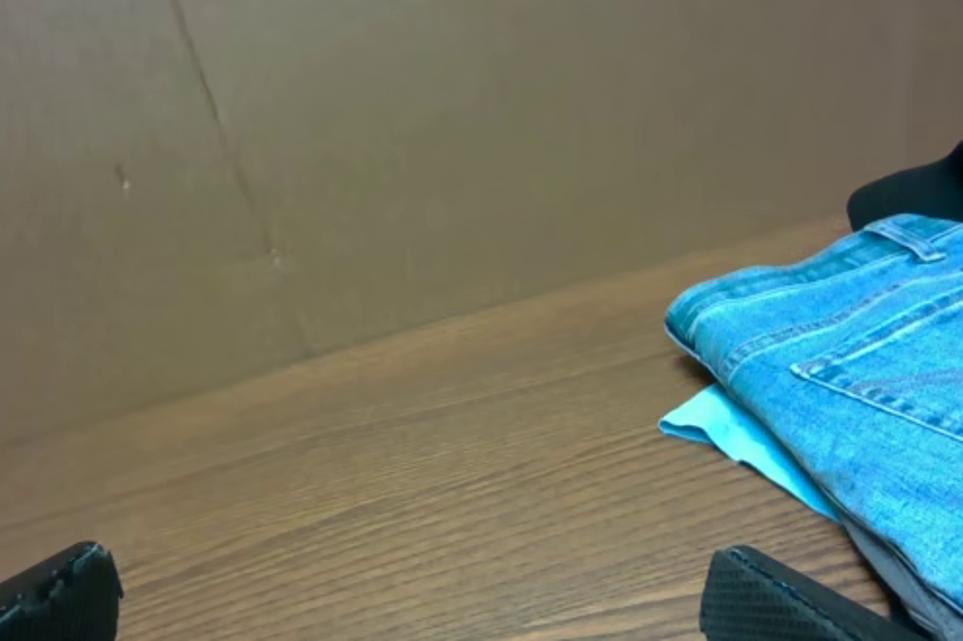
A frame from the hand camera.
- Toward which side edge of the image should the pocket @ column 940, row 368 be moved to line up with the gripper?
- Left
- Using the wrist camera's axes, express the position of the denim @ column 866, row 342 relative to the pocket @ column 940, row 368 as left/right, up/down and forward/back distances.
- 1.2 centimeters left; 1.2 centimeters up; 3.2 centimeters forward
